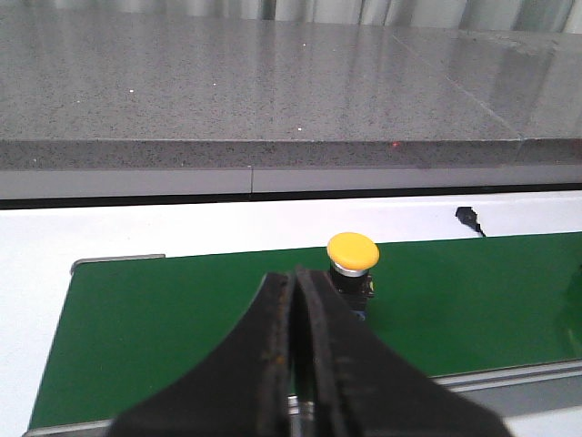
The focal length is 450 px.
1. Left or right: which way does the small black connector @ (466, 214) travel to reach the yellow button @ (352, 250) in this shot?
left
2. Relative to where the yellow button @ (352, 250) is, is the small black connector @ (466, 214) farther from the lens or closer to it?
farther
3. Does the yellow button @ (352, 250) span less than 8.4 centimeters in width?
yes
